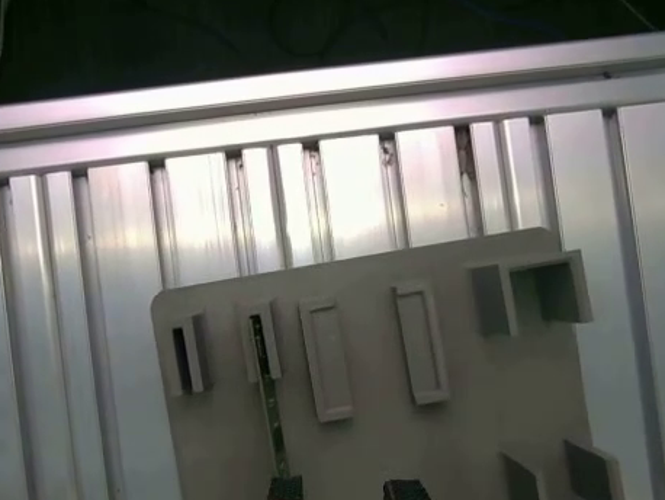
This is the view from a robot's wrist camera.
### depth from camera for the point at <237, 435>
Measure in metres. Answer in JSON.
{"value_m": 0.276}

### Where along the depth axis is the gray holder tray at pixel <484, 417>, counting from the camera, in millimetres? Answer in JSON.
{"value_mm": 286}

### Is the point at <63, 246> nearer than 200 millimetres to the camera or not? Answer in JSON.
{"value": false}

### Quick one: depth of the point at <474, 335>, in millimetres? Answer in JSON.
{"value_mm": 289}

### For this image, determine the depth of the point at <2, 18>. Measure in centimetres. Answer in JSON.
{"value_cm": 108.7}

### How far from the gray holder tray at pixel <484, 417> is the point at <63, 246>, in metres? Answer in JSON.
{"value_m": 0.230}

